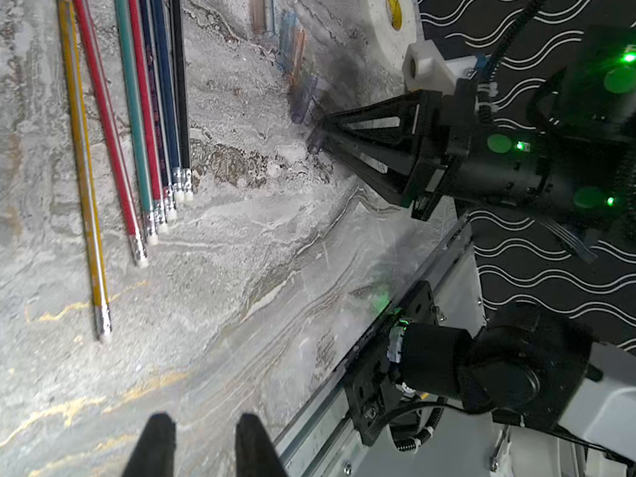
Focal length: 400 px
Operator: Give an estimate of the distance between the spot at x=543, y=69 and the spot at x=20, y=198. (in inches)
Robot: approx. 24.9 in
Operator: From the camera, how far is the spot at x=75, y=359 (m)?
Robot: approx. 0.183 m
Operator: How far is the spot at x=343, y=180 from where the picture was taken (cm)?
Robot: approx. 40.7 cm
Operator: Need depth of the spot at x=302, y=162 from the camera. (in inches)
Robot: approx. 13.8 in
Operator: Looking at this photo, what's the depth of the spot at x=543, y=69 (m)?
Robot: approx. 0.602 m
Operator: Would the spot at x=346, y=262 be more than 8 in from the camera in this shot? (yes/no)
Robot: yes
